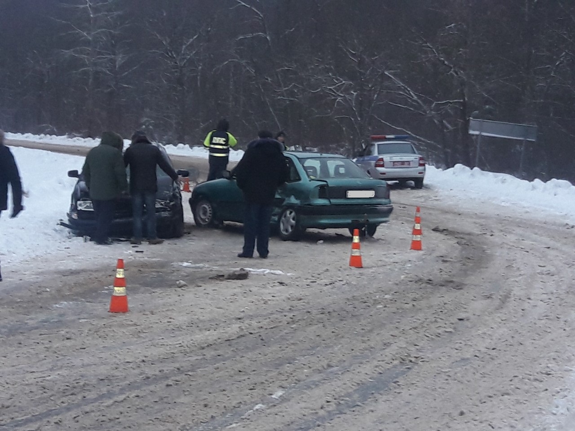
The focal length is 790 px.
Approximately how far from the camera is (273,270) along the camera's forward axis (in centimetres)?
1038

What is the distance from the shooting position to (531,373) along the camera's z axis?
20.9 ft

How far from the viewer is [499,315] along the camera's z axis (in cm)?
822

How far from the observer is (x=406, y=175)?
2425 centimetres

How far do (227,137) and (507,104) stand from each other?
76.0 ft

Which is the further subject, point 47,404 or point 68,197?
point 68,197

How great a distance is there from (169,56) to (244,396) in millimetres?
47983

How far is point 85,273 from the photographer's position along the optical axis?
33.4 ft

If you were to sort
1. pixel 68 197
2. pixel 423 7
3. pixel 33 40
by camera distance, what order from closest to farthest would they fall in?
pixel 68 197 → pixel 423 7 → pixel 33 40

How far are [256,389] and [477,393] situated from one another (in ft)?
5.34

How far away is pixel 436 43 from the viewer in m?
35.8

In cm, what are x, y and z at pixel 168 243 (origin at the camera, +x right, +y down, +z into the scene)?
(-194, 46, 1293)

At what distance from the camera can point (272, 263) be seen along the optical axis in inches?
435

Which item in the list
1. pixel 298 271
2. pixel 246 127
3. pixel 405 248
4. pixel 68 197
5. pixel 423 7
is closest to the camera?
pixel 298 271

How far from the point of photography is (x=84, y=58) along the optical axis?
2138 inches

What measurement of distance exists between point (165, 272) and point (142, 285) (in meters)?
0.90

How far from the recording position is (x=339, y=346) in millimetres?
6938

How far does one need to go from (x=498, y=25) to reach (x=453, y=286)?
29697 mm

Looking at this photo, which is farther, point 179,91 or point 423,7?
point 179,91

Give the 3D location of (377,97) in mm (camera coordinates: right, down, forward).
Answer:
(4448, -5823, 39219)

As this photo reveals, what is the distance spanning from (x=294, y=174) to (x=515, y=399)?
26.1ft

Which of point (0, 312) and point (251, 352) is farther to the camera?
point (0, 312)

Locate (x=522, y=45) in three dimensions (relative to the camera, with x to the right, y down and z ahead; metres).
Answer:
(10.96, -7.94, 37.09)
